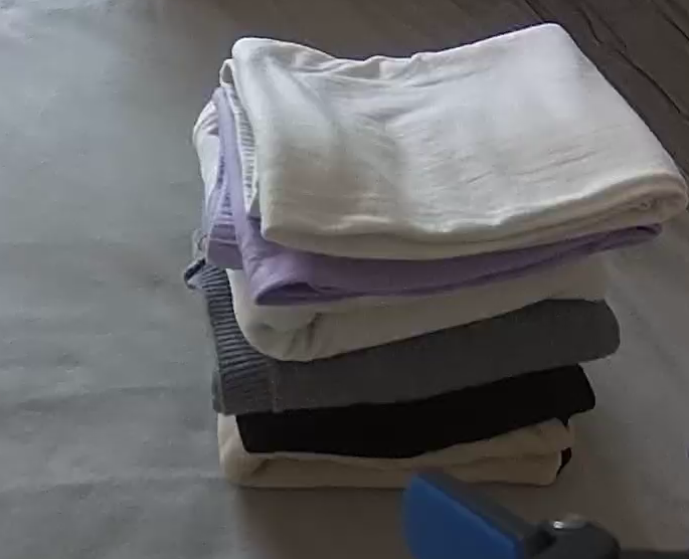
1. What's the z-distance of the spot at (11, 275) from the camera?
452 mm
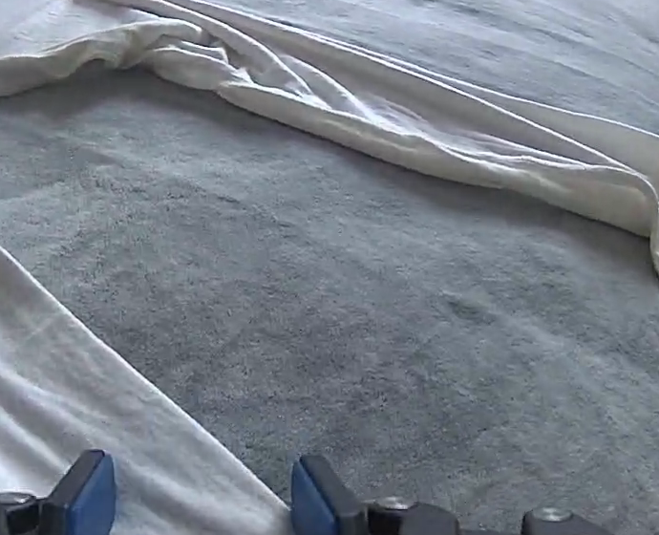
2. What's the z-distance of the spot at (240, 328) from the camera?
206 mm
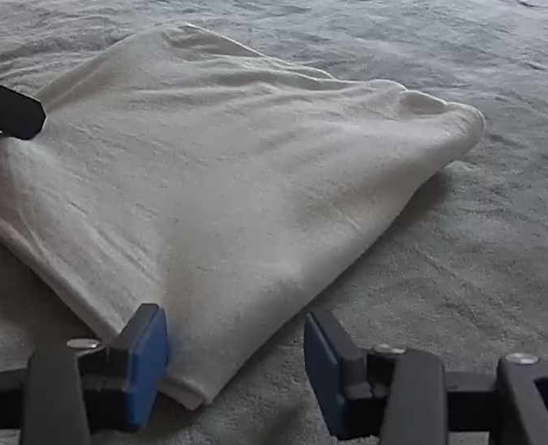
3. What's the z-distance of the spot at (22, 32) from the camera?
419 mm
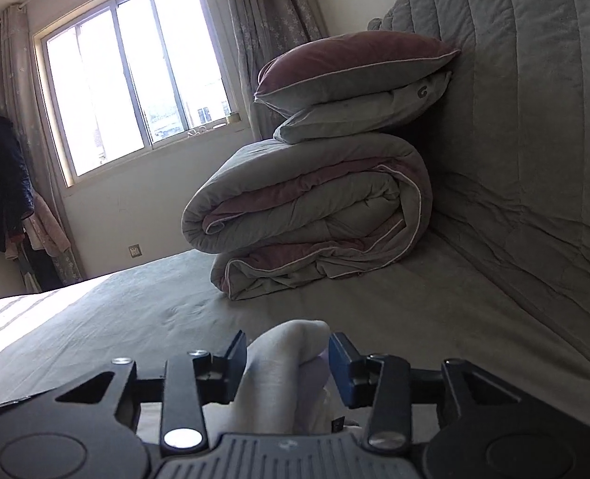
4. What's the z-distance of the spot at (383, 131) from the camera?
694 mm
